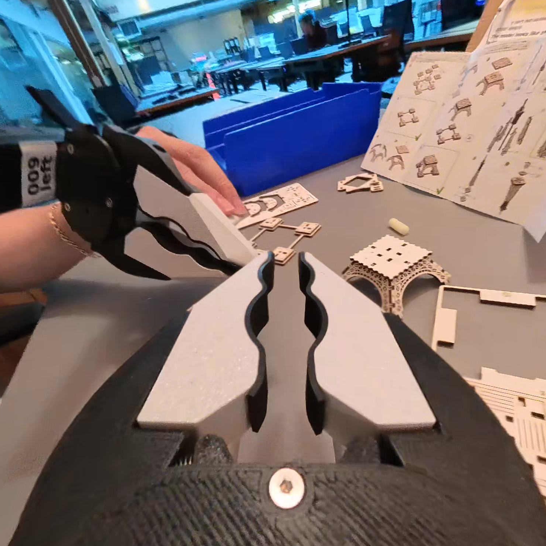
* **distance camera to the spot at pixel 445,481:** 5.2 centimeters
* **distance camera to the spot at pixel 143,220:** 22.0 centimeters
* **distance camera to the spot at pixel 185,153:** 21.4 centimeters
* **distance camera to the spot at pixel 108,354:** 28.0 centimeters
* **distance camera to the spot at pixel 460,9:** 341.3 centimeters
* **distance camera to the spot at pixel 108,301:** 35.4 centimeters
